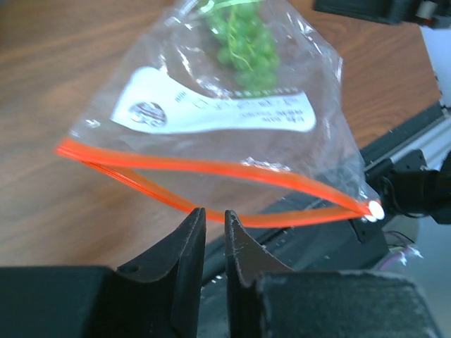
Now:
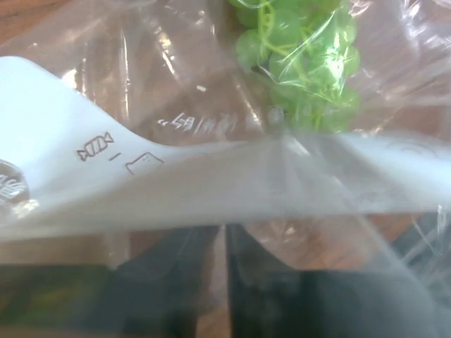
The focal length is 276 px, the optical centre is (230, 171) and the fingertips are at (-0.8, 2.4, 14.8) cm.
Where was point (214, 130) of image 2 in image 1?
[224, 94]
